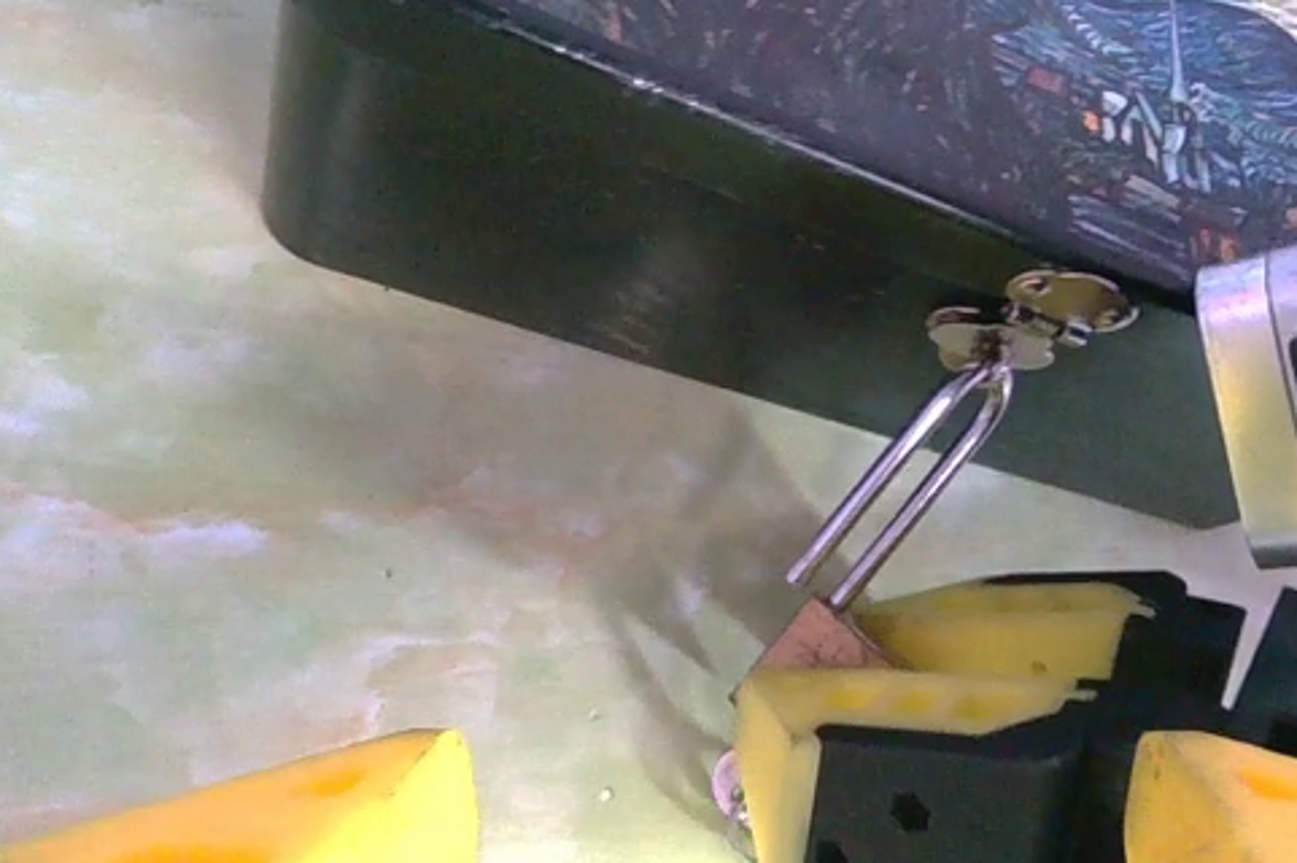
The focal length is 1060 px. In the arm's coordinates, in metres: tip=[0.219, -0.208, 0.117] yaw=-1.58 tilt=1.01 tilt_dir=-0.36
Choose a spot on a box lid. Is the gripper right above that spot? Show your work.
Box lid: at (1125, 4)
Going straight down, the gripper lands at: (505, 771)
Gap right in the picture ≈ 0.071 m
Gap up in the picture ≈ 0.127 m
Picture right, in the arm's axes = (cos(yaw), sin(yaw)) = (cos(-1.58), sin(-1.58)) = (-0.009, -1.000)
Picture up, in the arm's axes = (-sin(yaw), cos(yaw)) = (1.000, -0.009)
Move = gap right × picture right + gap up × picture up = 0.071 × (-0.009, -1.000) + 0.127 × (1.000, -0.009) = (0.126, -0.072) m
Target = tip + move = (0.219, -0.208) + (0.126, -0.072) = (0.345, -0.280) m
Distance to move = √(0.126² + (-0.072)²) = 0.145 m
Lined up (within 0.02 m)? 0.145 ≥ 0.02, so no
